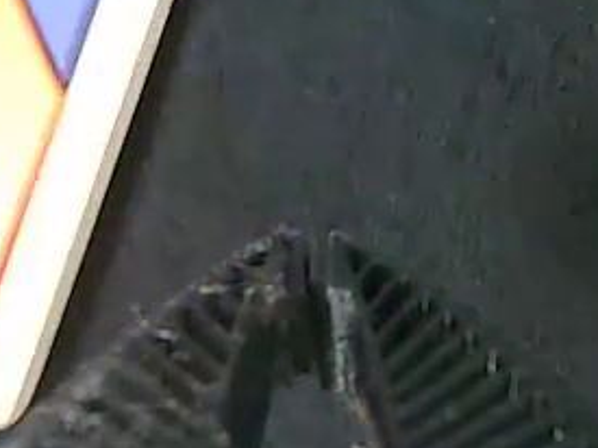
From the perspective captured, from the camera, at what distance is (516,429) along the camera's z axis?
0.10 meters

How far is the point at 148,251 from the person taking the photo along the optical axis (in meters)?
0.19

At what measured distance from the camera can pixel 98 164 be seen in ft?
0.59

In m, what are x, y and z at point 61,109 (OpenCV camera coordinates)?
(-0.043, -0.021, 0.181)

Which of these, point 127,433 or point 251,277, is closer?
point 127,433

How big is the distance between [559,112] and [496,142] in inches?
0.50

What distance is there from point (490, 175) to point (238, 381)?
0.09 meters

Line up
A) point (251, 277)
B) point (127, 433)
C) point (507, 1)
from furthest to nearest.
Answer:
point (507, 1) → point (251, 277) → point (127, 433)

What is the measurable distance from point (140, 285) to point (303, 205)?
34 mm

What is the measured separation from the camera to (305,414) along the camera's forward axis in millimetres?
188

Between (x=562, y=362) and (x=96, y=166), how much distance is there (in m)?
0.09

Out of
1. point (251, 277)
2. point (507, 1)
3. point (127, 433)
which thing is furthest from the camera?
point (507, 1)

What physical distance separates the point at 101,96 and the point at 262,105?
0.03m

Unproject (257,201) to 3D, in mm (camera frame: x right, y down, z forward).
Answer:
(-8, -4, 185)

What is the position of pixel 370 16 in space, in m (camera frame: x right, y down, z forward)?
(0.013, -0.038, 0.179)

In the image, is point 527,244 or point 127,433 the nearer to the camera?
point 127,433

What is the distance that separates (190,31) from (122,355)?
0.09 metres

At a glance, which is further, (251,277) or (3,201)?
(3,201)

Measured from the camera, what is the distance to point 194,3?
182 mm

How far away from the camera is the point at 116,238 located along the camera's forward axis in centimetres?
18.9

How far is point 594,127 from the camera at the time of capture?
17.7cm

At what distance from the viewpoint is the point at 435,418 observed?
3.96 inches

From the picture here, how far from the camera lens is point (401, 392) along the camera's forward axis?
0.345 feet
